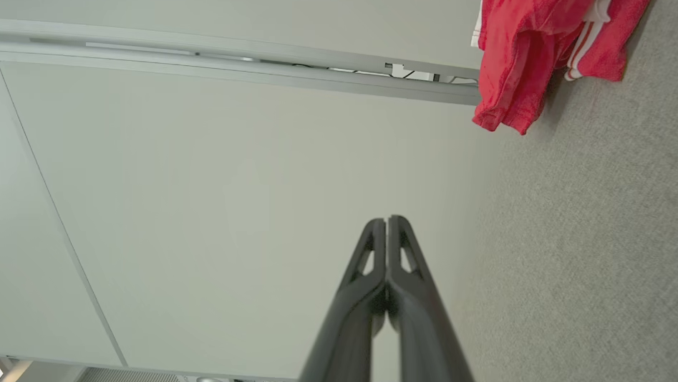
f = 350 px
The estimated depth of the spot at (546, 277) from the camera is 9.3 in.
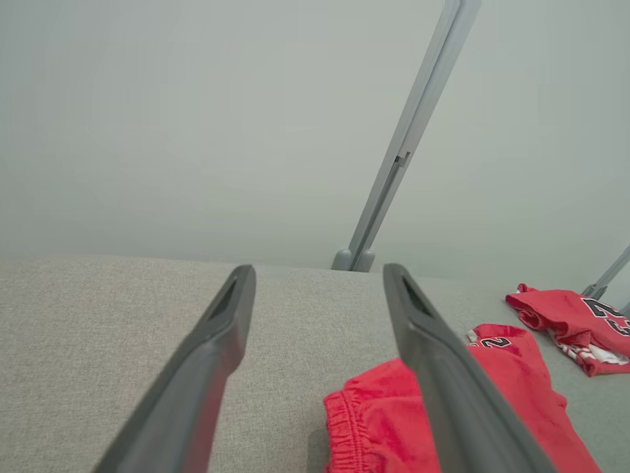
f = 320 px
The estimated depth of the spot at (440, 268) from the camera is 36.6 in.
